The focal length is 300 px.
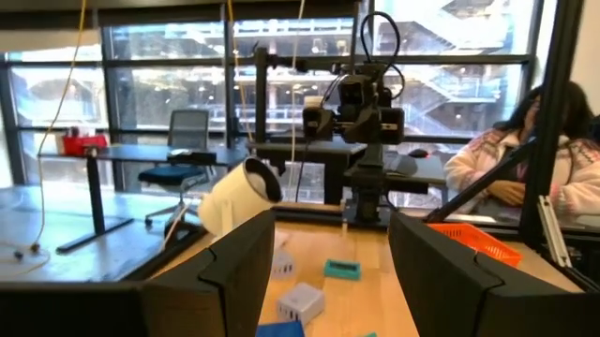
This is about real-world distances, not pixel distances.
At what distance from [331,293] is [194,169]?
8.336ft

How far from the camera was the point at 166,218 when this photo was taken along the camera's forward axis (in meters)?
3.11

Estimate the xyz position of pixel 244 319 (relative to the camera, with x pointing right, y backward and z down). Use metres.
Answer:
(-0.014, -0.073, 0.036)

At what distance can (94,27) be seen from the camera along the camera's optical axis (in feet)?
11.47

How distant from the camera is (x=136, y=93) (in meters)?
3.63

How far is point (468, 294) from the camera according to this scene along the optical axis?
0.06 metres

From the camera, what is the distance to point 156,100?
11.863ft

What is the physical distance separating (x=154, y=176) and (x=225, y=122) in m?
1.16

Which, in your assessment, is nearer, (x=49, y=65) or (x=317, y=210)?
(x=317, y=210)

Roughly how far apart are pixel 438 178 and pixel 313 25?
279.1 cm

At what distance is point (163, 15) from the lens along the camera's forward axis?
335.3cm

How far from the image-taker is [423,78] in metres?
3.23

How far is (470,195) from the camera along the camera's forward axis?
2.252 ft

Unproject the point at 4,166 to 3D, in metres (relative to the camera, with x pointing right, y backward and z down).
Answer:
(-3.680, -3.709, -0.066)

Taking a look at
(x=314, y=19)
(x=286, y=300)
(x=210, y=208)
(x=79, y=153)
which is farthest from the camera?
(x=314, y=19)

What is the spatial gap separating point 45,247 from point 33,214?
1.01 metres

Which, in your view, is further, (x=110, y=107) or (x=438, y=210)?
(x=110, y=107)
